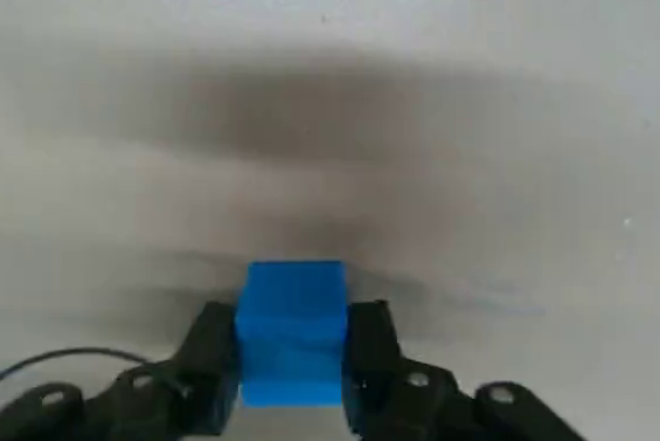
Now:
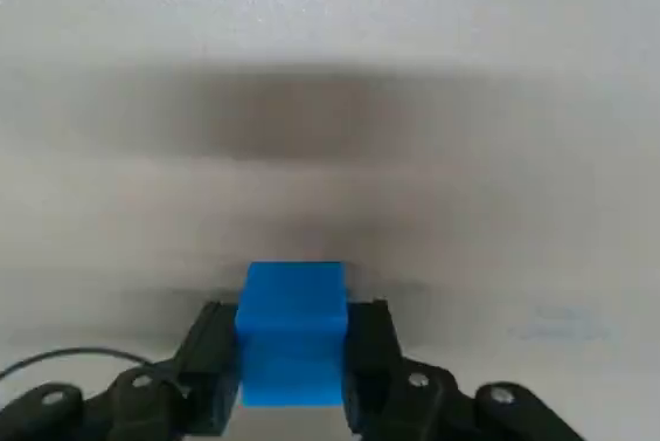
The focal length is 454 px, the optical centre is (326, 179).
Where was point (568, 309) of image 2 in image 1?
[507, 280]
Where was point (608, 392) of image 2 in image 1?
[541, 369]
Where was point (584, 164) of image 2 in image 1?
[535, 127]
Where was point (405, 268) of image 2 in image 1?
[341, 222]
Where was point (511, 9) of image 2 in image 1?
out of view
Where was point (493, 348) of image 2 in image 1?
[428, 314]
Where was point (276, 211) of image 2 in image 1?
[207, 148]
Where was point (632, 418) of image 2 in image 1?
[563, 397]
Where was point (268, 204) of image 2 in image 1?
[199, 140]
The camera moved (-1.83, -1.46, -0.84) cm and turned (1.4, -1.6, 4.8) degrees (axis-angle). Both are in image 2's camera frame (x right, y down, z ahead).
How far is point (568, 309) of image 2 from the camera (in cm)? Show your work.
Match in image 1: (507, 280)
Lens distortion: small
With the camera's turn undone = (507, 280) rotated by (-1.4, 1.6, -4.8) degrees = (531, 277)
Disparity in x = 531 - 568 = -37 px
Pixels from centre = 531 - 326 = 205 px
Depth = (focal length * move right - pixels from centre * move ahead) / disparity = (454 * (-1.83) - 205 * (-0.84)) / (-37) = (-830.82 - (-172.2)) / (-37) = -658.62 / (-37) = 17.8 cm
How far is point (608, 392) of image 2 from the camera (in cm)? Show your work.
Match in image 1: (541, 369)
Lens distortion: small
With the camera's turn undone = (541, 369) rotated by (-1.4, 1.6, -4.8) degrees = (575, 365)
Disparity in x = 575 - 608 = -33 px
Pixels from centre = 575 - 326 = 249 px
Depth = (focal length * move right - pixels from centre * move ahead) / disparity = (454 * (-1.83) - 249 * (-0.84)) / (-33) = (-830.82 - (-209.16)) / (-33) = -621.66 / (-33) = 18.8 cm
